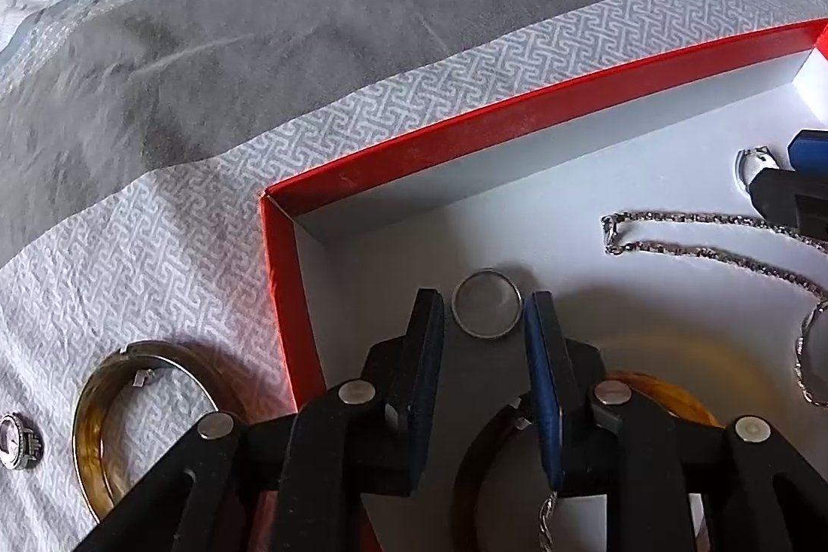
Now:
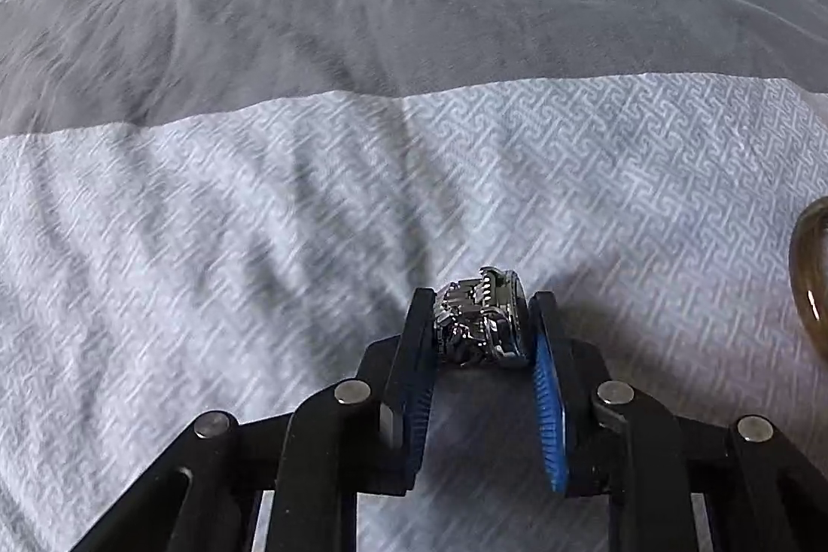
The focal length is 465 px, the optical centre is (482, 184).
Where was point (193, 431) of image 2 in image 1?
on the gripper
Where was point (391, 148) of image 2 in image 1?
out of view
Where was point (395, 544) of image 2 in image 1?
out of view
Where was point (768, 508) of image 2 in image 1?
on the gripper
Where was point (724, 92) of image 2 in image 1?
[75, 234]
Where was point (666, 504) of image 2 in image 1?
on the gripper
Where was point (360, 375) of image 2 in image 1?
on the gripper
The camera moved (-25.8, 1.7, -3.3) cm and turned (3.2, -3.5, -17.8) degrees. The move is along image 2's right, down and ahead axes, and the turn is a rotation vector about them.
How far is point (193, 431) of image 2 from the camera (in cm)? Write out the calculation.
Match in image 1: it moves with the camera, so can't triangulate
Depth ≈ 6.2 cm
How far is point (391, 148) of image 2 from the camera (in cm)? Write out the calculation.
Match in image 1: out of view, so can't triangulate
Depth ≈ 14.4 cm
